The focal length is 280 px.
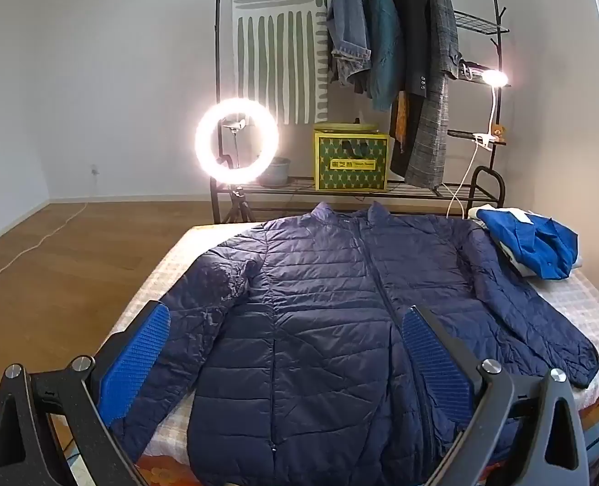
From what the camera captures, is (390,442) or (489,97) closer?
(390,442)

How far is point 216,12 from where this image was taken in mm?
955

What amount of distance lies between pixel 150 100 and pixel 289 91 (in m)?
1.071

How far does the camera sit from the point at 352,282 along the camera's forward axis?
54.8 cm

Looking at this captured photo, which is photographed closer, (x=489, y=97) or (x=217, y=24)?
(x=217, y=24)

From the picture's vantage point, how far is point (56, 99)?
151.7 centimetres

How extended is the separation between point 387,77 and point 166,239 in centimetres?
130.9

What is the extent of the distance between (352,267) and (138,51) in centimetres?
195.7

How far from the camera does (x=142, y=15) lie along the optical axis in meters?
1.223

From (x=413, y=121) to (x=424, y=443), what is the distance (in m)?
1.155

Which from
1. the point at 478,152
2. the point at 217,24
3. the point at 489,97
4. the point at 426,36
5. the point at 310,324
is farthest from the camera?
the point at 478,152

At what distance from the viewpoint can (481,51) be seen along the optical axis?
101.9 centimetres

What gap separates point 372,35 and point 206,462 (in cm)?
125.9

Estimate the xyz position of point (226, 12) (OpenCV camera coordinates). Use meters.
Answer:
(-0.328, -1.075, 0.967)

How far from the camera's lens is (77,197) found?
6.469 ft

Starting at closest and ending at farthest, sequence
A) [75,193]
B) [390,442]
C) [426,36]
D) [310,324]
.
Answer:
1. [390,442]
2. [310,324]
3. [426,36]
4. [75,193]

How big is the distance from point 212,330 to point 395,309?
0.312 metres

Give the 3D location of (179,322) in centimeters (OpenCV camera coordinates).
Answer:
(-21.7, 14.8, 47.1)

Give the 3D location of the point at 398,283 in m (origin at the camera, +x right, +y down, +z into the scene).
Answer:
(0.197, 0.082, 0.534)

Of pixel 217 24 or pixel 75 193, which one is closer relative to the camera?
pixel 217 24

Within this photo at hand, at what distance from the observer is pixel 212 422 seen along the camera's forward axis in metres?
0.298

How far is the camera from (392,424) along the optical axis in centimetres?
28.7

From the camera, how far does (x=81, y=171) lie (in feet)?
6.048
